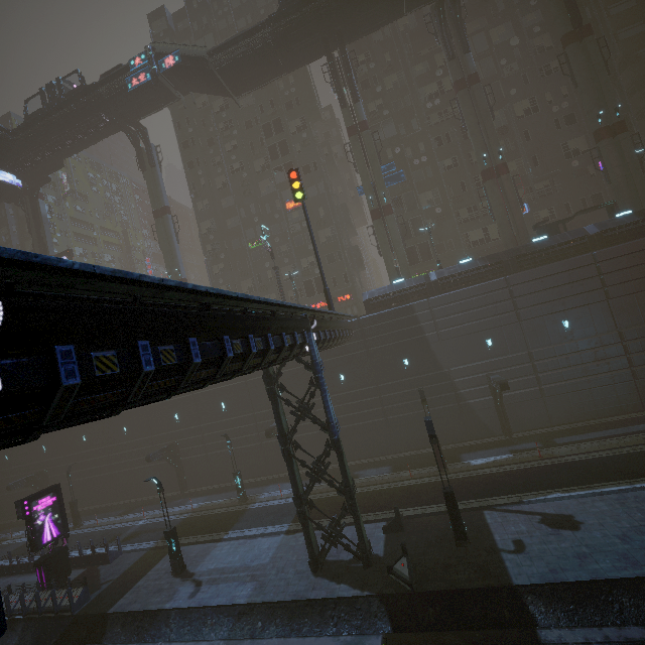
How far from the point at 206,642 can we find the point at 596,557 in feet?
52.1

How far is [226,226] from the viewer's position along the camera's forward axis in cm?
4409

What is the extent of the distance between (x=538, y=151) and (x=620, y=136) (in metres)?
8.27

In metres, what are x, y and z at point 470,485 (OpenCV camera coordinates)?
(8.89, 9.80, 19.42)

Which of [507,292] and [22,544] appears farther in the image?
[22,544]

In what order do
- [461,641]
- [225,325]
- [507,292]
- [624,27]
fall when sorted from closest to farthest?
[225,325]
[461,641]
[507,292]
[624,27]

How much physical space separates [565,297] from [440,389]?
38.0 ft

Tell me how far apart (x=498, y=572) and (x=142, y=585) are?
1852cm

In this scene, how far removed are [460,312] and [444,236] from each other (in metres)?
14.3

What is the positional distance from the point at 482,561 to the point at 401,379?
48.8ft

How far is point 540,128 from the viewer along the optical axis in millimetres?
34625

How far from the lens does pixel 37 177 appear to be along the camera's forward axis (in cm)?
4144

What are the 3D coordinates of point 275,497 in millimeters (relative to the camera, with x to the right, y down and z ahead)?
(-3624, 13521, 24938)

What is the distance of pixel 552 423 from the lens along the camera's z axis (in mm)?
24531

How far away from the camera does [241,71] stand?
103ft

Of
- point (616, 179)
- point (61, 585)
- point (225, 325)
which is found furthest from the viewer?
point (616, 179)

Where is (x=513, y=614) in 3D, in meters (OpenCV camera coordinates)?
(6.83, 10.43, 11.53)

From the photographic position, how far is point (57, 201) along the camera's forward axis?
5841 centimetres

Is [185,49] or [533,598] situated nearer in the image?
[533,598]

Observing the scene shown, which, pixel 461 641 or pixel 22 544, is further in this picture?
pixel 22 544

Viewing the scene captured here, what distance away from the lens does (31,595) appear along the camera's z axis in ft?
61.9

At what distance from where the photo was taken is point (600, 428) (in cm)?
2217

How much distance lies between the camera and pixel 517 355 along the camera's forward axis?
24969 millimetres
